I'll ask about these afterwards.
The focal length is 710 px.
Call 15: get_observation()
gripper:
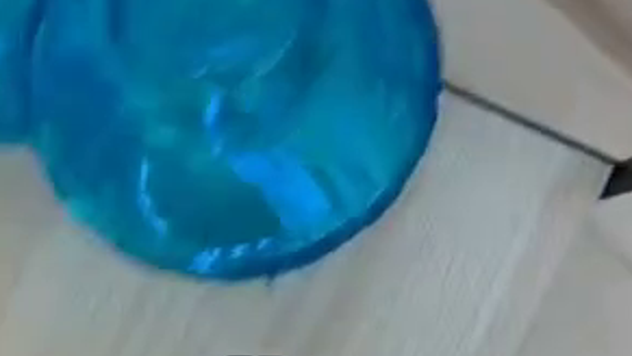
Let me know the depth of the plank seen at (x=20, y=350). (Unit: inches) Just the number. 7
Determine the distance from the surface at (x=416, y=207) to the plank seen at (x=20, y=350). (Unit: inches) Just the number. 4
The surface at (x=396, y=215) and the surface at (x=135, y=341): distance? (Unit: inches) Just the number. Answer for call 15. 3
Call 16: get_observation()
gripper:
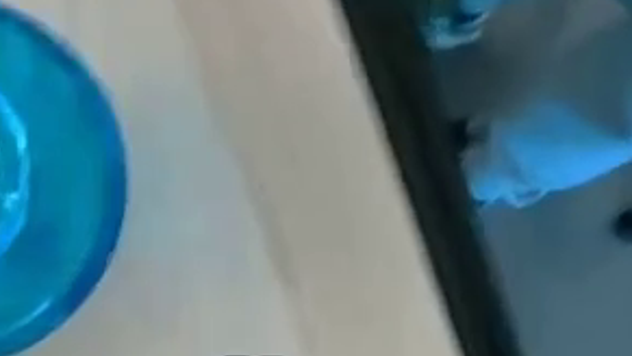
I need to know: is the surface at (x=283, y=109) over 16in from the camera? No.
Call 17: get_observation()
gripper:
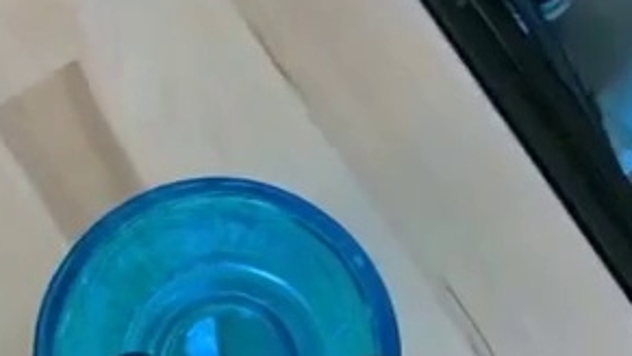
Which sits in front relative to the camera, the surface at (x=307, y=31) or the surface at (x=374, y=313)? surface at (x=374, y=313)
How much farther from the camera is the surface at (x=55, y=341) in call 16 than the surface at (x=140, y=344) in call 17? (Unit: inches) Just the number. 3
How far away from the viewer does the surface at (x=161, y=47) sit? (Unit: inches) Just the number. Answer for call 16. 9
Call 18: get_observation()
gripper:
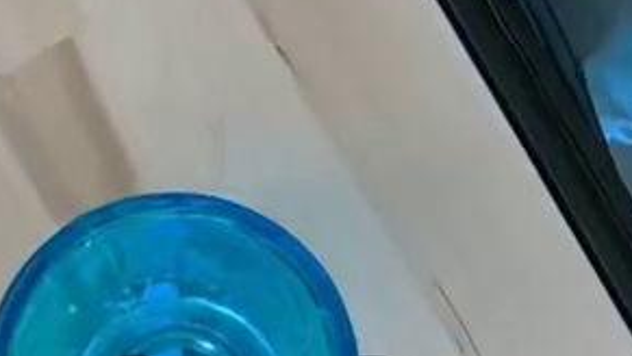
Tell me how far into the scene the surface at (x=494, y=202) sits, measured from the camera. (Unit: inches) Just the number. 9
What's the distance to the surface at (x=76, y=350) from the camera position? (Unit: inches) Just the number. 5
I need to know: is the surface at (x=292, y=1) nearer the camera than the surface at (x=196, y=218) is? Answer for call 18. No.
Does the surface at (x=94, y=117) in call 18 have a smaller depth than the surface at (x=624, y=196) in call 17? Yes.
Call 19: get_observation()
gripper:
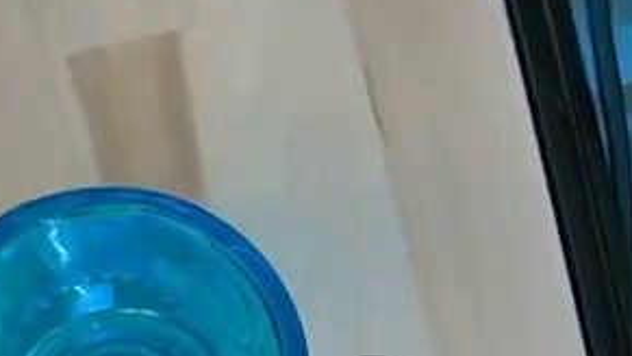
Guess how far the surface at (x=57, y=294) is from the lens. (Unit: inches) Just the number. 4
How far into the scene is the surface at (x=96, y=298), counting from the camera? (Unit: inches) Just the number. 4
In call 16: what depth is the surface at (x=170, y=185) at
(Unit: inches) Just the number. 9
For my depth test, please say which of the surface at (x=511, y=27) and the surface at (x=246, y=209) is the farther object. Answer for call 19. surface at (x=511, y=27)
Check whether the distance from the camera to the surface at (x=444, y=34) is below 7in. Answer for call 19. No.
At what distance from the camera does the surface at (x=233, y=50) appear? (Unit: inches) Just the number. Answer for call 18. 8
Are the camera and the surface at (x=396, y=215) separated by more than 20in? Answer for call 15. No.
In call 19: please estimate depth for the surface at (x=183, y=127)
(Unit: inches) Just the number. 8
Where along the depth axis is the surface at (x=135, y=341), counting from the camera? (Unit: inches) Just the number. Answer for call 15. 7
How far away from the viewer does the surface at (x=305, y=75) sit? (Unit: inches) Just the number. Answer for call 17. 9
